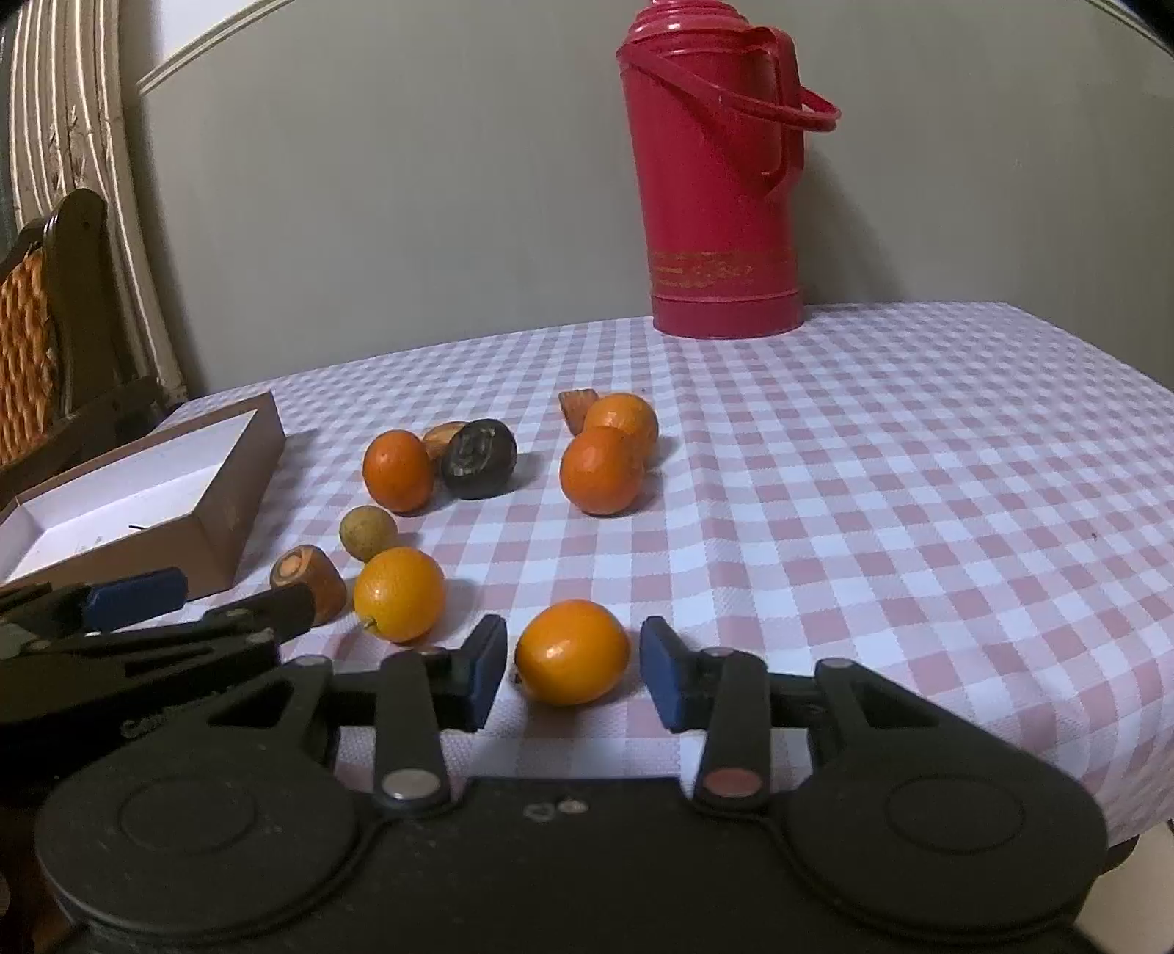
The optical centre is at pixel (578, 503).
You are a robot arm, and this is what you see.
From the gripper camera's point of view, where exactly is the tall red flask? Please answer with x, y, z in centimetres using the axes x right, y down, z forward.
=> (9.5, -28.3, 37.1)
